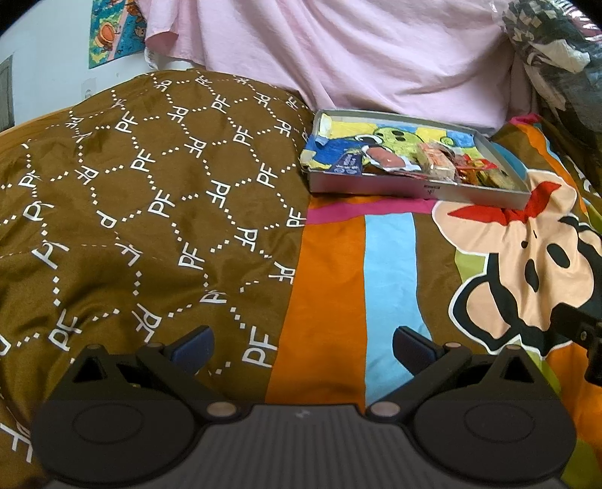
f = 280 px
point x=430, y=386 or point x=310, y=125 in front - point x=430, y=386
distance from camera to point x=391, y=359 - 0.200m
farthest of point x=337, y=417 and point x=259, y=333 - point x=259, y=333
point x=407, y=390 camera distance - 0.065m
